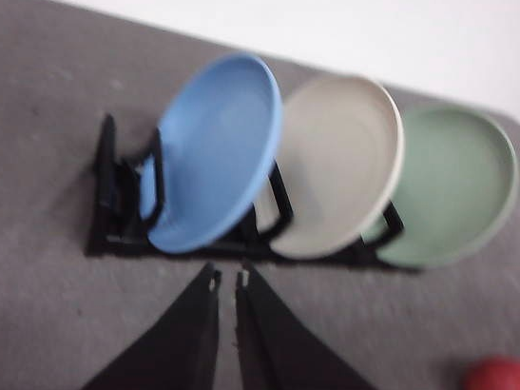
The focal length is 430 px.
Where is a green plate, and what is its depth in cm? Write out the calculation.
Pixel: (457, 187)
Edges: (440, 264), (468, 110)
Span in the image = √((468 − 440)² + (264 − 110)²) = 157 px
Real span ≈ 18.0 cm
Depth = focal length × real span / span in the image = 430 × 18.0 / 157 = 49.3 cm
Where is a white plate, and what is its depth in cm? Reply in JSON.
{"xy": [341, 149], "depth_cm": 46.1}
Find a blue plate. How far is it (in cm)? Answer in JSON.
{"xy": [221, 126], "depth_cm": 44.2}
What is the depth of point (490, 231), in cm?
43.3
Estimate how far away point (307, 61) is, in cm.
86.6
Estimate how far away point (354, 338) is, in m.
0.451
